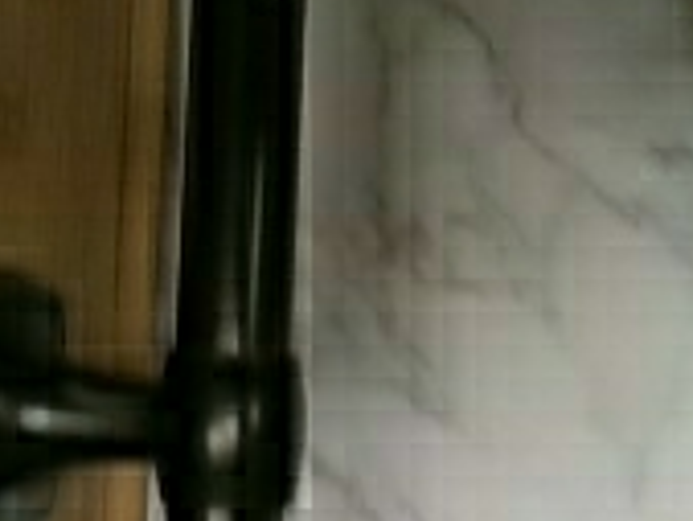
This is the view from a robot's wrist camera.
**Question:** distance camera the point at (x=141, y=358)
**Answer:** ~32 cm

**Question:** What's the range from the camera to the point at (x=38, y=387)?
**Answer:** ~23 cm

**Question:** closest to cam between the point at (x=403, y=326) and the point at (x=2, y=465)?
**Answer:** The point at (x=2, y=465)

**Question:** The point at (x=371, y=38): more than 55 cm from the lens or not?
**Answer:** Nope

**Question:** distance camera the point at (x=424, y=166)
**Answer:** ~31 cm

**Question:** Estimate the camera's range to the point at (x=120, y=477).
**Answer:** ~31 cm

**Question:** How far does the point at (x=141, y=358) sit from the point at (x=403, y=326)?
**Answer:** ~7 cm

